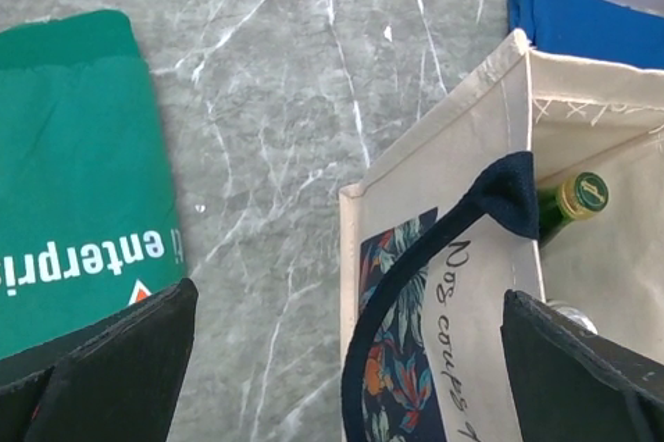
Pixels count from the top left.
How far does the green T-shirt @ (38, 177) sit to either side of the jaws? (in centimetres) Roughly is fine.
21 cm to the left.

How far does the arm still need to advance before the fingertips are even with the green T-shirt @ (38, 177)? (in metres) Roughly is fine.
Still 0.16 m.

